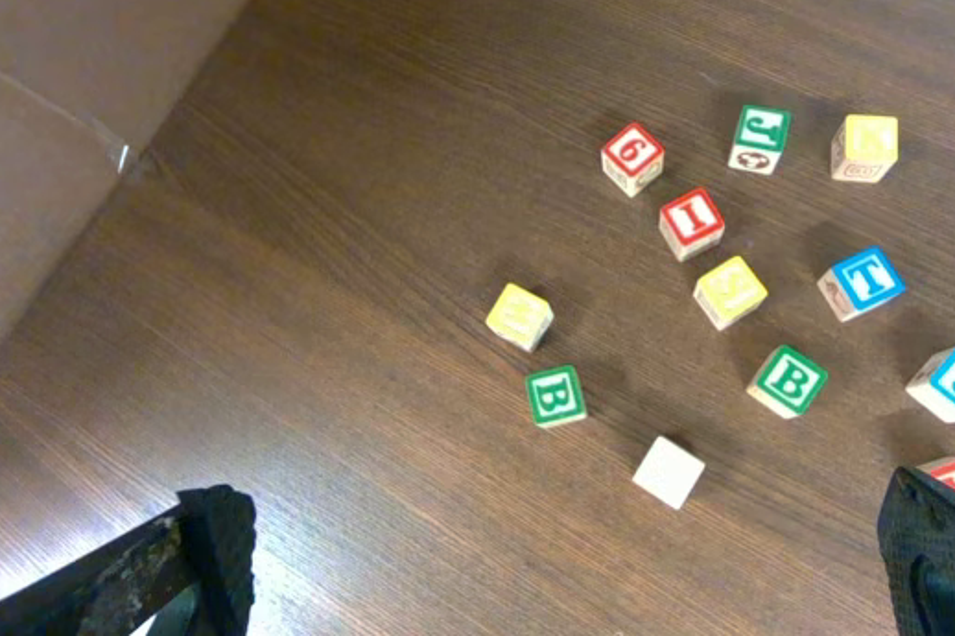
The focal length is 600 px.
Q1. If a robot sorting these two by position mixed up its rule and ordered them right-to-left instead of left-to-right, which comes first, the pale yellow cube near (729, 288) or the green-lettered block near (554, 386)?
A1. the pale yellow cube

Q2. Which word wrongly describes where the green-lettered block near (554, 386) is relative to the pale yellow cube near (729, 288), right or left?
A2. right

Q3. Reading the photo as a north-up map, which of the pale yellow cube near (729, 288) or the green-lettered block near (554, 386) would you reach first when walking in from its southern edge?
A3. the green-lettered block

